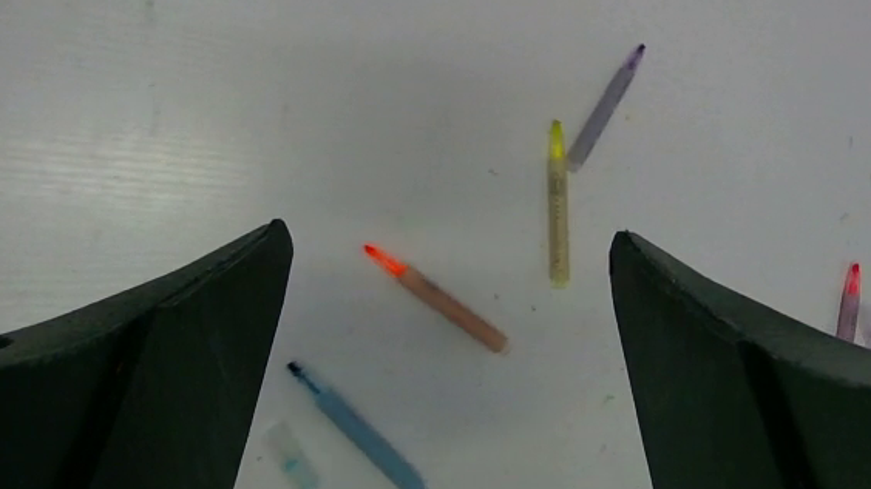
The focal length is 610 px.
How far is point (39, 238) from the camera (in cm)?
28.7
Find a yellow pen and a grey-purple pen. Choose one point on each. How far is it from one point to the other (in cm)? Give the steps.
Yellow pen: pixel (556, 150), depth ≈ 38.8 cm
Grey-purple pen: pixel (621, 80), depth ≈ 41.1 cm
Difference across the image ≈ 6.8 cm
Depth difference = 41.1 - 38.8 = 2.3 cm
Total distance = √(difference across the image² + depth difference²) = √(6.8² + 2.3²) = 7.2 cm
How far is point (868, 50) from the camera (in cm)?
50.3
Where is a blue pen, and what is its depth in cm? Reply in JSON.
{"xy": [391, 463], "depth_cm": 33.1}
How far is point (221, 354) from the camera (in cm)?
10.9
